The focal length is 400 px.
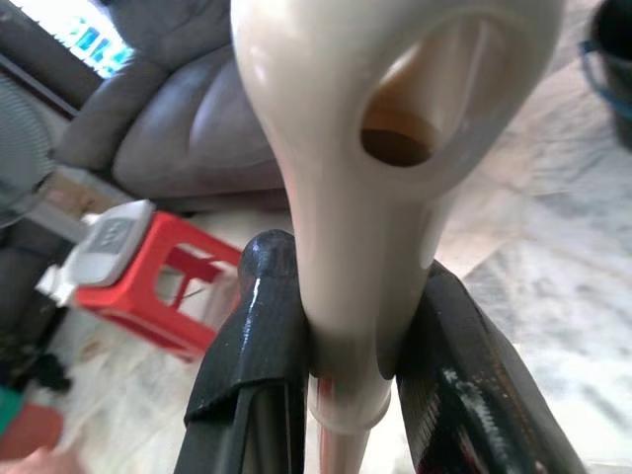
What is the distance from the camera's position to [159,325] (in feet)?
3.12

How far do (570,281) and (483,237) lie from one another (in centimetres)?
20.5

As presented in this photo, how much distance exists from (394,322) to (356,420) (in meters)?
0.05

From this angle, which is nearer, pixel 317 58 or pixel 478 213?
pixel 317 58

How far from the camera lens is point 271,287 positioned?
0.07 meters

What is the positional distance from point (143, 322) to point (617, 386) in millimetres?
956

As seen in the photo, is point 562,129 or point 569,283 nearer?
point 569,283

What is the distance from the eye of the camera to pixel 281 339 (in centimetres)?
6.1

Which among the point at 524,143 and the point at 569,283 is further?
the point at 524,143

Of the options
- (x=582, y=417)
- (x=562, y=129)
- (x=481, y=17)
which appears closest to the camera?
(x=481, y=17)

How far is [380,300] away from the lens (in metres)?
0.06

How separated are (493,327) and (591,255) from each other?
2.959 feet

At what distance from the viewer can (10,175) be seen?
84.4 centimetres

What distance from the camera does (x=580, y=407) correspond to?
68.5 centimetres

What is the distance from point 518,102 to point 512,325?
862 millimetres

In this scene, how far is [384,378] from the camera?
8.1 cm

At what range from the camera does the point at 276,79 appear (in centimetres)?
6.1

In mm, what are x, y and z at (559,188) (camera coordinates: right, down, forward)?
(543, -99, 901)

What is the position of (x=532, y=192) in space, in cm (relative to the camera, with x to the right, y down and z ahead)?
(49.7, -9.3, 92.9)

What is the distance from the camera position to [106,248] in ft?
3.19

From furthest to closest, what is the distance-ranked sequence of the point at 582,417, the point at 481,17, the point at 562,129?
the point at 562,129 → the point at 582,417 → the point at 481,17

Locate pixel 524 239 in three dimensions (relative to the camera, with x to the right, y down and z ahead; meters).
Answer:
(0.457, 0.017, 0.887)

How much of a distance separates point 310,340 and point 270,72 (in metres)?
0.04
